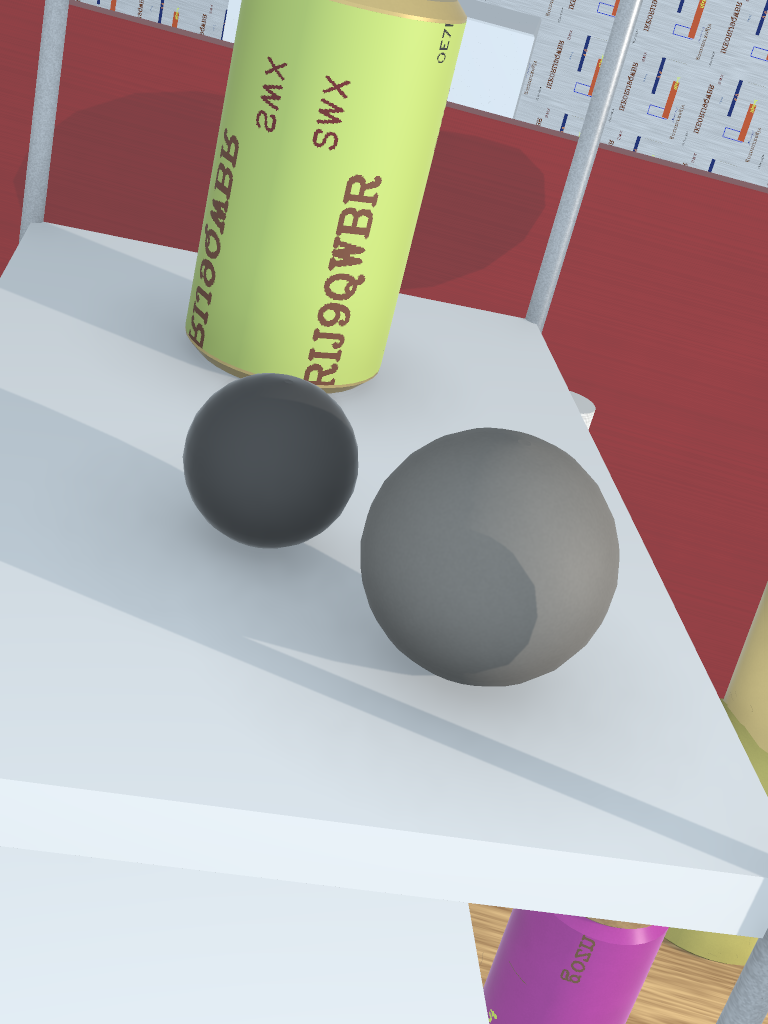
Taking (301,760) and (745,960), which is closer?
(301,760)

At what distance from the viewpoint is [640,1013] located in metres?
0.73

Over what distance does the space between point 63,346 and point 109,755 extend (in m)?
0.19

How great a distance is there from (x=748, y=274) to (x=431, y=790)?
2.234 ft

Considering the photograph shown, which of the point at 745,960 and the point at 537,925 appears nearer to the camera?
the point at 537,925

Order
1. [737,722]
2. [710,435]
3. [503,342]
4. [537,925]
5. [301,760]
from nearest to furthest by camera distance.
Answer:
[301,760] → [503,342] → [537,925] → [737,722] → [710,435]

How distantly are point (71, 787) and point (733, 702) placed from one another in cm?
58.4

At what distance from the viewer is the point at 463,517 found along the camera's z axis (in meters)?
0.27

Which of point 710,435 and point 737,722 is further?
point 710,435

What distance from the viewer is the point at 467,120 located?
2.798ft

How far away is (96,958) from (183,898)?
4.1 centimetres

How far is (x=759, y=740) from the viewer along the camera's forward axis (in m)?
0.75

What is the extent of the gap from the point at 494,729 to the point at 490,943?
50.9 cm

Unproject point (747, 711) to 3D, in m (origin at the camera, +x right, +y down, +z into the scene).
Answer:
(0.205, 0.112, 0.749)

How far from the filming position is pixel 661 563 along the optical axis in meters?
0.97

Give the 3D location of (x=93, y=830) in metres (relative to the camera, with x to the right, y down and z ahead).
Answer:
(-0.054, 0.059, 0.245)

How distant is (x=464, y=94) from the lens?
285.5 cm

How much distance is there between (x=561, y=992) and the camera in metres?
0.60

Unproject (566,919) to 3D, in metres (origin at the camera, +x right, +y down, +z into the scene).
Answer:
(0.081, 0.181, 0.590)

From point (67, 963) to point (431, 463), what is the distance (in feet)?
0.80

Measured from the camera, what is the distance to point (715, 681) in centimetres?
100.3

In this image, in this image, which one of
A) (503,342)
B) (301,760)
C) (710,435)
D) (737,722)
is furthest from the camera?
(710,435)

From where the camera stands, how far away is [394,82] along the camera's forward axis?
1.233ft
